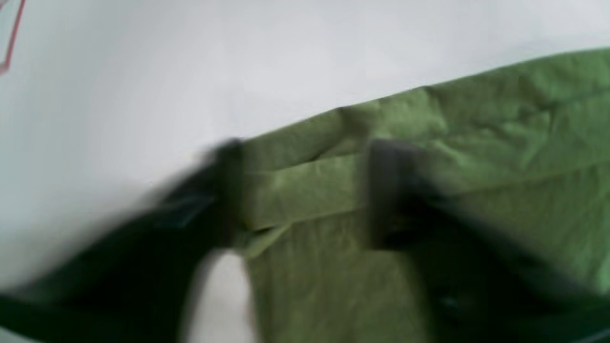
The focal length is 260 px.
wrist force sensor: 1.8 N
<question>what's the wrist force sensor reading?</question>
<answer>1.8 N</answer>
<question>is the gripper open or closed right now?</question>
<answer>it looks open</answer>
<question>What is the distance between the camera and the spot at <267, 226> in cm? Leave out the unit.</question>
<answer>19.2</answer>
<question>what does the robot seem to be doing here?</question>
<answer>it seems to be handling a piece of fabric, maybe to fold or straighten it.</answer>
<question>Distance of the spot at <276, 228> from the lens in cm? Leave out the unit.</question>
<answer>19.4</answer>
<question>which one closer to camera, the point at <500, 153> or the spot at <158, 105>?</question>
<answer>point at <500, 153></answer>
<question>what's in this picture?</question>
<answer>a close-up of dark green fabric with a folded edge lying on a pale surface, with two blurry dark gripper fingers in front of it.</answer>
